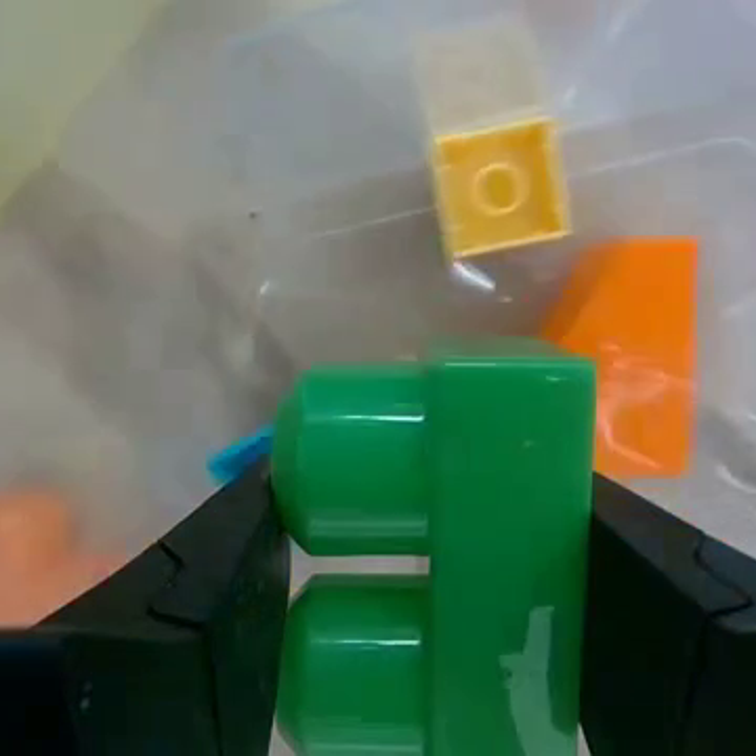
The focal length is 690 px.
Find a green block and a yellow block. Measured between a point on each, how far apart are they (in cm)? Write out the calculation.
Green block: at (433, 450), depth ≈ 8.1 cm
Yellow block: at (494, 164), depth ≈ 18.1 cm
Gap in the image plane ≈ 7.0 cm
Depth gap = 18.1 − 8.1 = 10.0 cm
Total distance = √(gap in the image plane² + depth gap²) = √(7.0² + 10.0²) = 12.2 cm
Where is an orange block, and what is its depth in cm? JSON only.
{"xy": [624, 313], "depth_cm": 17.6}
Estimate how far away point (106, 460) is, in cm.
22.4
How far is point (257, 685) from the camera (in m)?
0.080
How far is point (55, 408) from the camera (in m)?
0.222
